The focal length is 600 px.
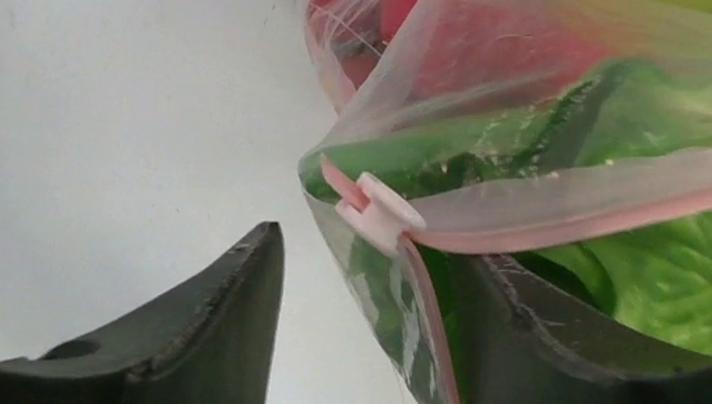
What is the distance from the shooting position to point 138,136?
38.6 centimetres

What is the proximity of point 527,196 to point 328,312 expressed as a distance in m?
0.304

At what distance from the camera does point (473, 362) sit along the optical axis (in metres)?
0.114

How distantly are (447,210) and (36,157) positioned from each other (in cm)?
33.7

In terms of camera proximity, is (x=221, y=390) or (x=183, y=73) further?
(x=183, y=73)

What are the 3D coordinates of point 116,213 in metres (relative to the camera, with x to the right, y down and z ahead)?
(-0.153, 0.007, 0.388)

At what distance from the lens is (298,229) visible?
40.3 cm

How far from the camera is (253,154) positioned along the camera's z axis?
39.5 centimetres

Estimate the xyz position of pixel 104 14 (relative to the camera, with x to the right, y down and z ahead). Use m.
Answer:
(-0.160, -0.119, 0.377)

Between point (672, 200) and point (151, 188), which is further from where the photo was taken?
point (151, 188)

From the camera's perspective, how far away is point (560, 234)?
11.4 cm

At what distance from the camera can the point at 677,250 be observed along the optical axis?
5.68 inches

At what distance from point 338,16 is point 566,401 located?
1.135 ft

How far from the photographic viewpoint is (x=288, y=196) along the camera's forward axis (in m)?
0.400

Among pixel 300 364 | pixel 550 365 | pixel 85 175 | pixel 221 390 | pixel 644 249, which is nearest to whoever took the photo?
pixel 550 365

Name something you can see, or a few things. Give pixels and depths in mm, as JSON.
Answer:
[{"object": "pink zipper", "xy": [669, 197], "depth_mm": 110}]

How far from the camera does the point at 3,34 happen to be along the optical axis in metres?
0.371

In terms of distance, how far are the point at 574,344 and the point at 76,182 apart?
1.210 feet
